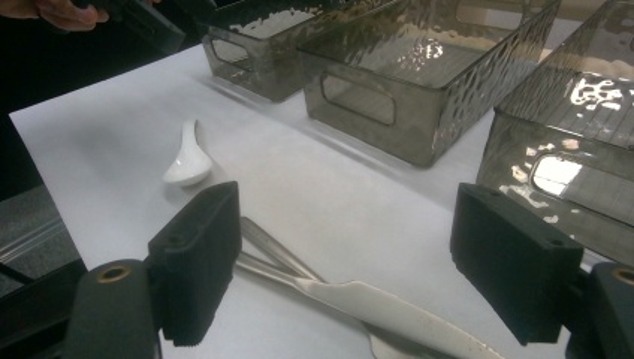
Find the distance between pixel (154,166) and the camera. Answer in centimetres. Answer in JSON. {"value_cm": 32.1}
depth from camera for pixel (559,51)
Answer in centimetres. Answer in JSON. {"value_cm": 26.0}
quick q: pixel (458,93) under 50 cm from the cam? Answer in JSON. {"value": true}
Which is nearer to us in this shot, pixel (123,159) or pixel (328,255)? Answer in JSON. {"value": "pixel (328,255)"}
